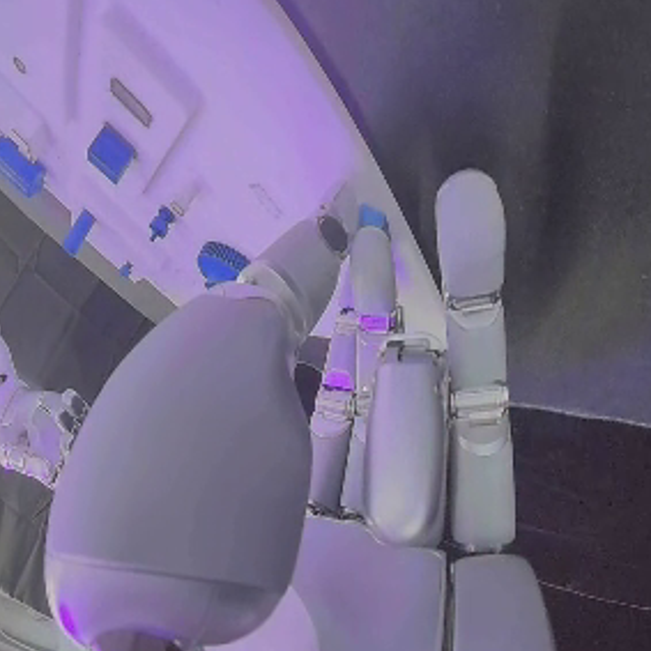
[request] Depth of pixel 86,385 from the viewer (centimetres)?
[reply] 90.1 cm
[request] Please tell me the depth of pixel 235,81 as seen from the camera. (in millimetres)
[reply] 101 mm
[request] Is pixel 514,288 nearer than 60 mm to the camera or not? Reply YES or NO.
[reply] NO
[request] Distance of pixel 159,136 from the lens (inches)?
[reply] 4.9 in
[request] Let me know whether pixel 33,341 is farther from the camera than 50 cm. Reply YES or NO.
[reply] YES
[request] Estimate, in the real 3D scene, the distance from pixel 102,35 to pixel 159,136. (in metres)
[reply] 0.048 m
